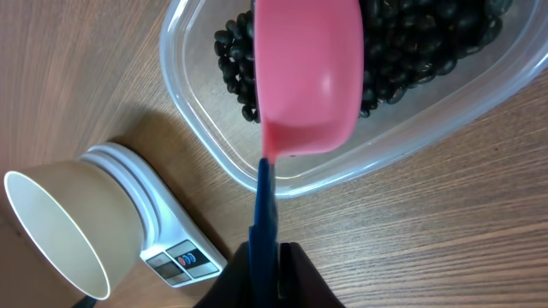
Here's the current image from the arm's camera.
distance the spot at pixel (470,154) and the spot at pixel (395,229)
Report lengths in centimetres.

7.9 centimetres

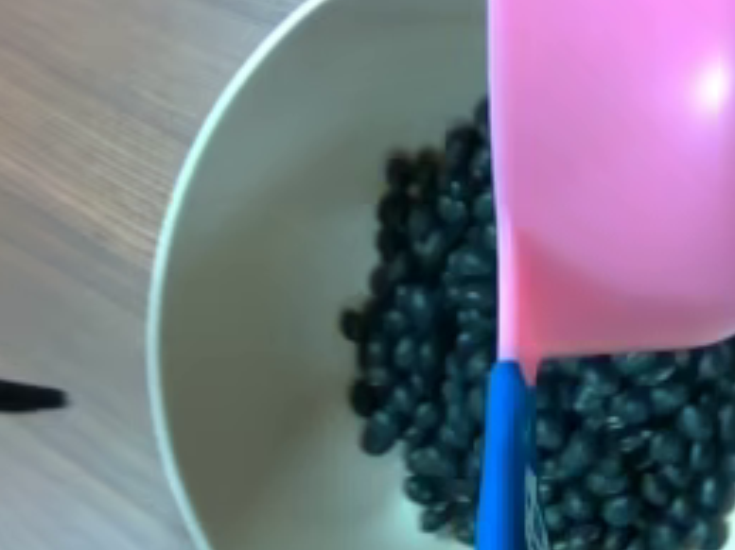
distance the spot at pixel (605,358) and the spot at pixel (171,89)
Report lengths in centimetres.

22.5 centimetres

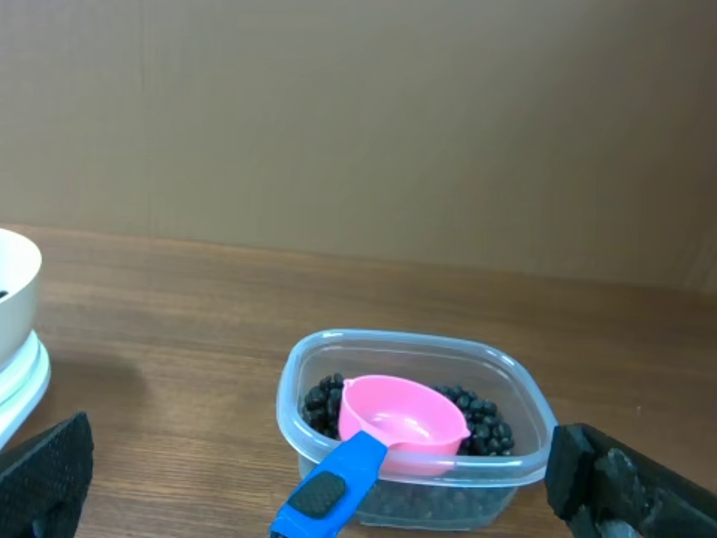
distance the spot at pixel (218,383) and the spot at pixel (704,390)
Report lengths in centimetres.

44.5 centimetres

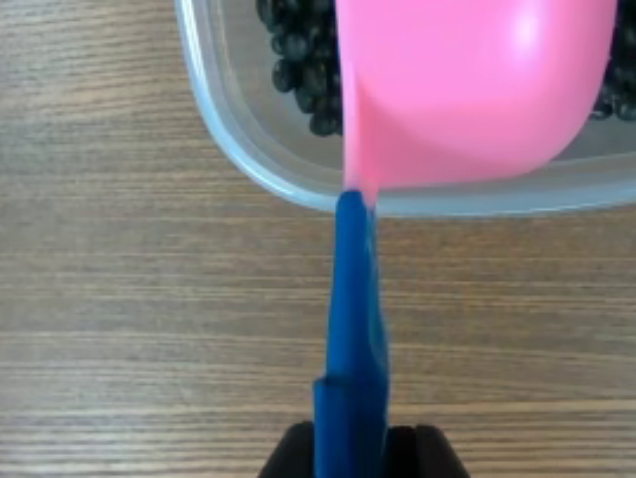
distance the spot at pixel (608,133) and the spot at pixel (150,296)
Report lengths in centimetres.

18.0 centimetres

